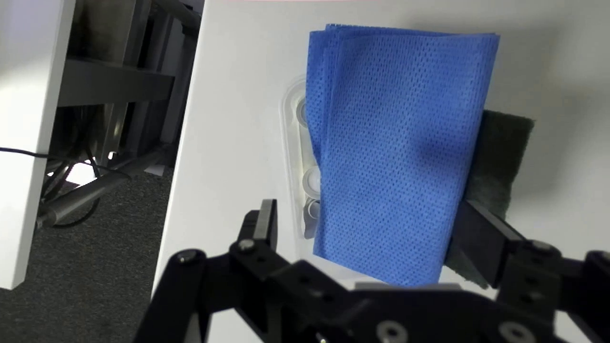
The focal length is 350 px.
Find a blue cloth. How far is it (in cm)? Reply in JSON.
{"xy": [399, 80], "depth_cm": 24.3}
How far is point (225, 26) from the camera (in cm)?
29.3
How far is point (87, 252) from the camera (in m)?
1.21
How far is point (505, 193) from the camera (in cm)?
21.3
